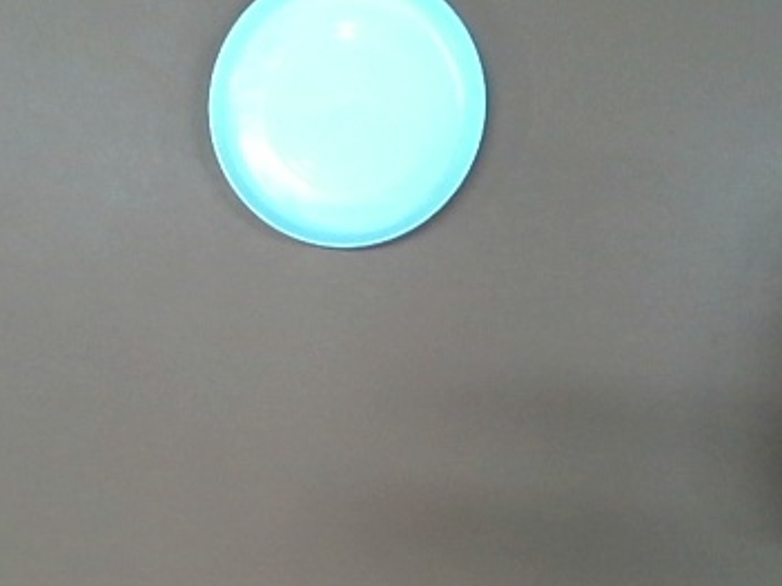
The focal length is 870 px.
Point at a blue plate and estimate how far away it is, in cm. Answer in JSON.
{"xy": [350, 83], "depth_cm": 58.5}
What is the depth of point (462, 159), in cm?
57.9
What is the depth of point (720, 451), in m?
0.610
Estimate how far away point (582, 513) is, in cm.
62.5
